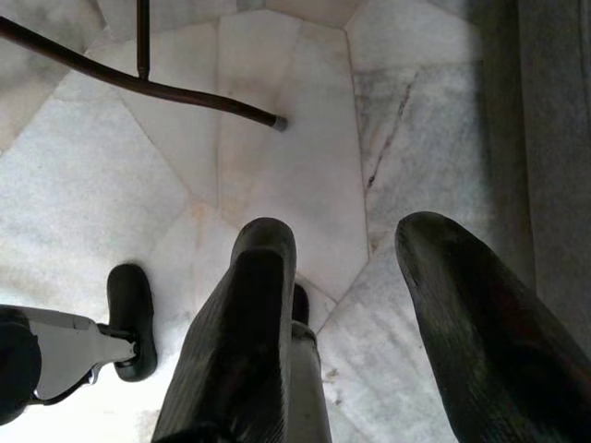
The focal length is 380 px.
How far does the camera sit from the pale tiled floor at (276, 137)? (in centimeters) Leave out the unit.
64.9

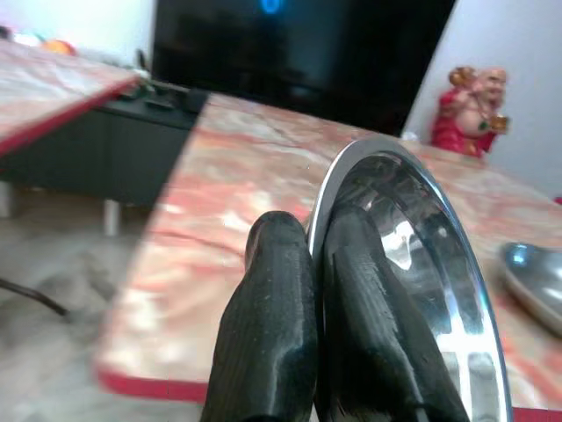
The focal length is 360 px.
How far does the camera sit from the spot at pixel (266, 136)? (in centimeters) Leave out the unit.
69.3

